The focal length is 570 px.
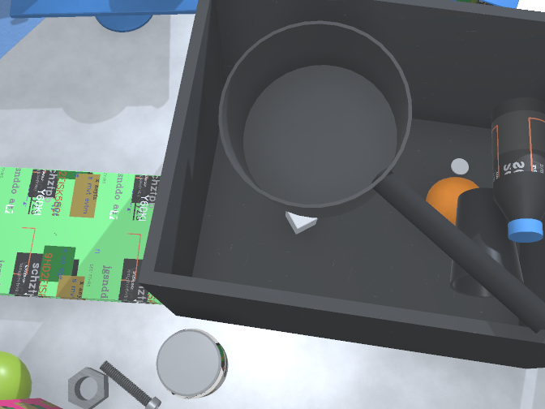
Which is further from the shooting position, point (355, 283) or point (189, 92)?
point (355, 283)

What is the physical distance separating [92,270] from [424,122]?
1.466 feet

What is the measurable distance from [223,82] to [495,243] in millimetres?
363

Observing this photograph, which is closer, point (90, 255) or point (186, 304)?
point (186, 304)

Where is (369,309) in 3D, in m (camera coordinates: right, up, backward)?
(0.075, -0.081, -0.445)

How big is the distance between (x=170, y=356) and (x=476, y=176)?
428mm

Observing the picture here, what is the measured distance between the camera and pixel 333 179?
0.585 metres

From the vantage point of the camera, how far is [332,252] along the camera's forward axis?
680mm

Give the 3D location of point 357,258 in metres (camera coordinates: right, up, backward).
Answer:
(0.100, -0.064, -0.679)

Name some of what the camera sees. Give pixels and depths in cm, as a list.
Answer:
- coin [459, 166]: 71.5 cm
- book [66, 235]: 66.4 cm
- pot [336, 139]: 59.0 cm
- bolt [130, 386]: 61.8 cm

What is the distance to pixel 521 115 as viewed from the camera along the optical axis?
56.9cm

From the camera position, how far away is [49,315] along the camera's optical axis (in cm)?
65.2

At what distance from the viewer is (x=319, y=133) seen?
23.36 inches

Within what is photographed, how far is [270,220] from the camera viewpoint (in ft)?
2.264

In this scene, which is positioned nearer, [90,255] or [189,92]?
[189,92]

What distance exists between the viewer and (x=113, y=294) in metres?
0.644

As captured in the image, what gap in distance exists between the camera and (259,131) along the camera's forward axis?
0.602 meters

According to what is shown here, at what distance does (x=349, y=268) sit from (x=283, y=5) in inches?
11.98
